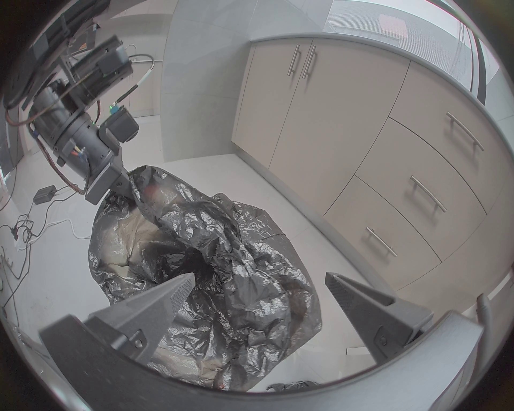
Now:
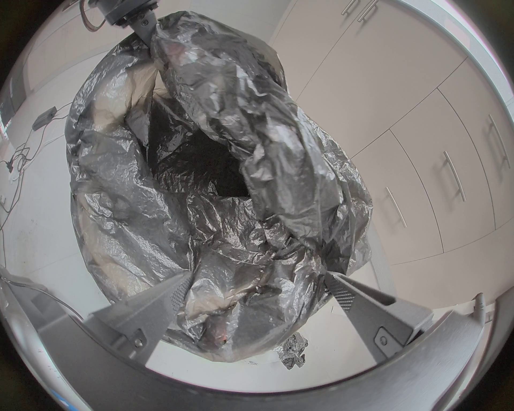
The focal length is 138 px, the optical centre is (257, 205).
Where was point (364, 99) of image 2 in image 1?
[325, 153]
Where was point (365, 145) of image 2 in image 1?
[337, 195]
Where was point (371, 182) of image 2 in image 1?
[353, 226]
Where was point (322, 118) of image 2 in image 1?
[294, 178]
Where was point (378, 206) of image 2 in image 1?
[365, 245]
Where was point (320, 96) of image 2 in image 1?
[288, 159]
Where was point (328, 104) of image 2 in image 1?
[296, 165]
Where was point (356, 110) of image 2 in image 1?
[321, 166]
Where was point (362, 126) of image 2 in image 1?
[329, 178]
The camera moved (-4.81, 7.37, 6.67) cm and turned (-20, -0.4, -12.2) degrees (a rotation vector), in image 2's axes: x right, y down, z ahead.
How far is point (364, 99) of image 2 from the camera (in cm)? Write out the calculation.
Match in image 1: (325, 153)
Lens distortion: too large to triangulate
Depth by eye ≈ 31.7 cm
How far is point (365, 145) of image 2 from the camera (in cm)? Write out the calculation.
Match in image 1: (337, 195)
Lens distortion: too large to triangulate
Depth by eye ≈ 38.2 cm
